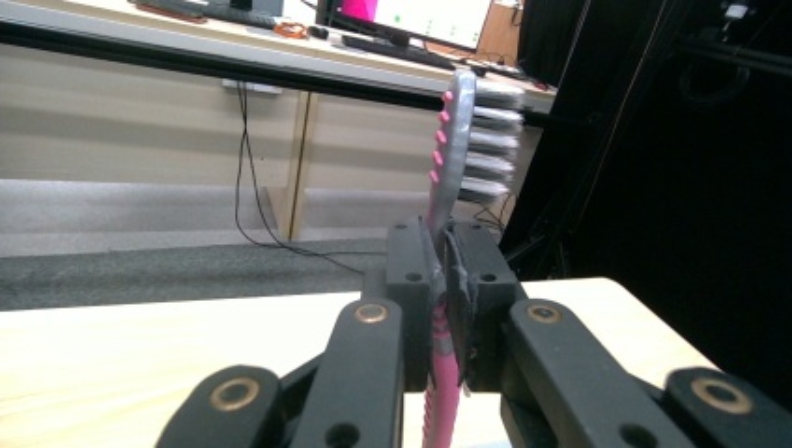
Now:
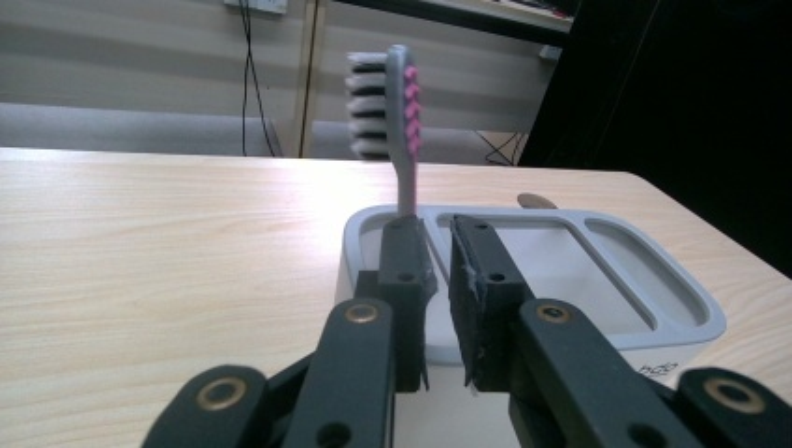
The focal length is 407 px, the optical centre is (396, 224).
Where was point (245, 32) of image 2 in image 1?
[241, 109]
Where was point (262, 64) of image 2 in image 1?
[257, 137]
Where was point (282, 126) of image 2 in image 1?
[275, 193]
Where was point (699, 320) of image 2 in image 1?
out of view
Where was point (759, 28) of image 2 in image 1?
[721, 117]
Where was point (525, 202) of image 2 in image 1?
hidden
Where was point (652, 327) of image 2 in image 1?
out of view
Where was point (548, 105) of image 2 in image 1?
[532, 177]
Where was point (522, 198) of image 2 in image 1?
hidden
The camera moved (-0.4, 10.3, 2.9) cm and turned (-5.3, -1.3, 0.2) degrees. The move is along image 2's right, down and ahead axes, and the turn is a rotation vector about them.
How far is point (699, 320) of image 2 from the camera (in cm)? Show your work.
Same point in image 1: out of view, so can't triangulate
Depth ≈ 16.4 cm
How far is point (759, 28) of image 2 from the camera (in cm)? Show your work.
Same point in image 1: (721, 117)
Lens distortion: small
With the camera's turn undone = (721, 117) rotated by (5.3, 1.3, -0.2) degrees = (746, 72)
Shift in y = 72 - 28 = 44 px
Pixels from centre = 72 - 224 = -152 px
Depth = (focal length × move down - pixels from centre × move ahead) / shift = (407 × 10.3 - (-152) × 2.9) / 44 = (4192.1 - (-440.8)) / 44 = 4632.9 / 44 = 105.3 cm
